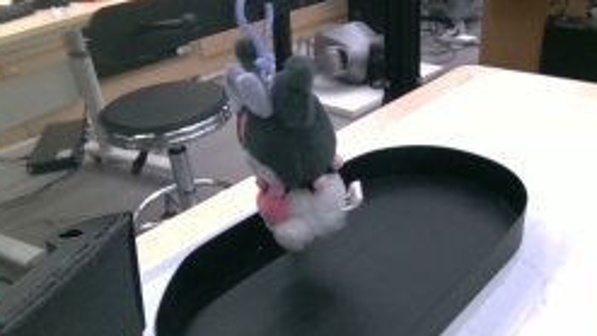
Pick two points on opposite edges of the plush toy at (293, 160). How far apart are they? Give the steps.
Physical span ≈ 12.8 cm
Endpoints: (247, 39), (322, 236)
Span in the image = √((322 - 247)² + (236 - 39)²) = 211 px
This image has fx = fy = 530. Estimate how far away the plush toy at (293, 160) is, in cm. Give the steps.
Distance = focal length × physical span / span in the image = 530 × 12.8 / 211 = 32.2 cm
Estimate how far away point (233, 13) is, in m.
0.28
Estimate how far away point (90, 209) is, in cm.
173.9
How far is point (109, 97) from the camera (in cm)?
252.8
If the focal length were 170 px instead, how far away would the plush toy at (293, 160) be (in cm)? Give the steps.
Distance = focal length × physical span / span in the image = 170 × 12.8 / 211 = 10.3 cm
